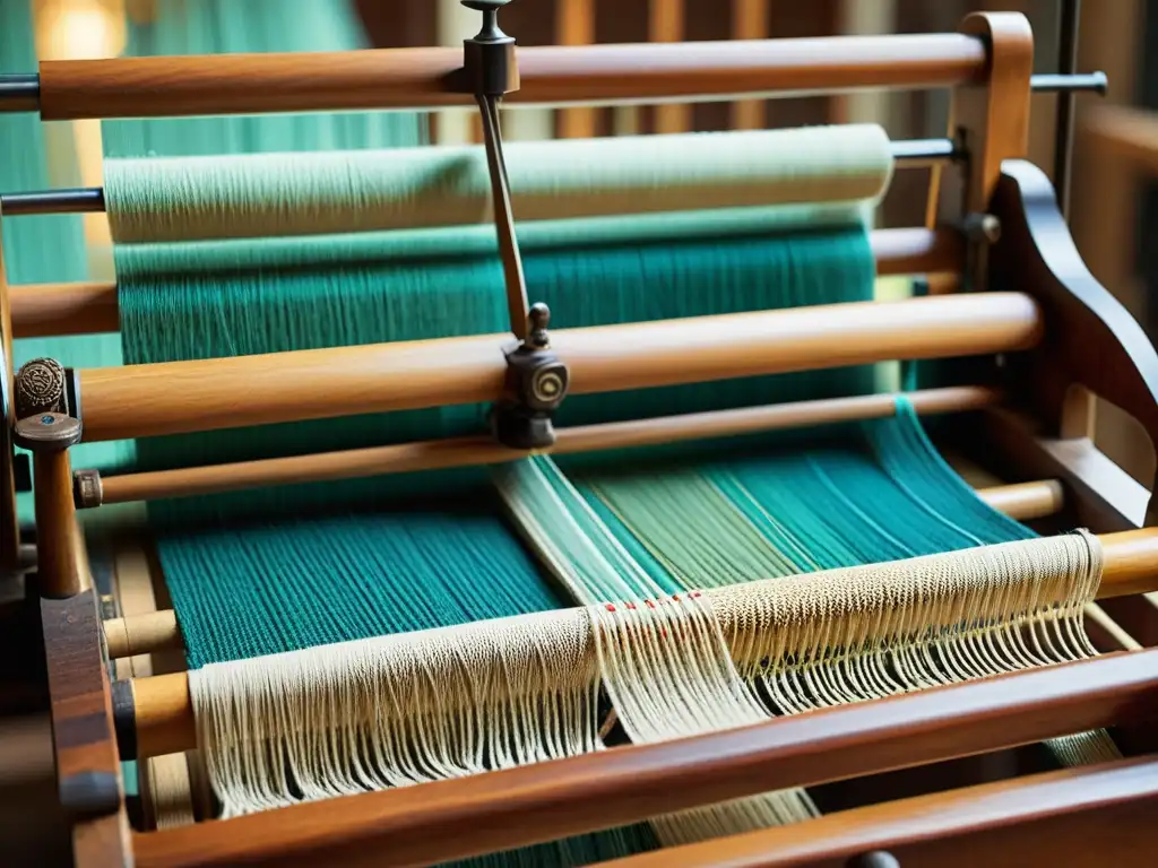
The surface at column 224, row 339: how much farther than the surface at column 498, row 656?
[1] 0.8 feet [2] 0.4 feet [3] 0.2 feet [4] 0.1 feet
1
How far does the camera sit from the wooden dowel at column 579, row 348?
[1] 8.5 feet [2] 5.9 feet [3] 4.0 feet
2
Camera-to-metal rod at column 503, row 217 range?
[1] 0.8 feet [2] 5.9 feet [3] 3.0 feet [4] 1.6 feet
2
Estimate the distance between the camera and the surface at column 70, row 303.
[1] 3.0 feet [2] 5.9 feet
2
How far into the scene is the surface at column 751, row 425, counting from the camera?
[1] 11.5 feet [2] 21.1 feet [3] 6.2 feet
3
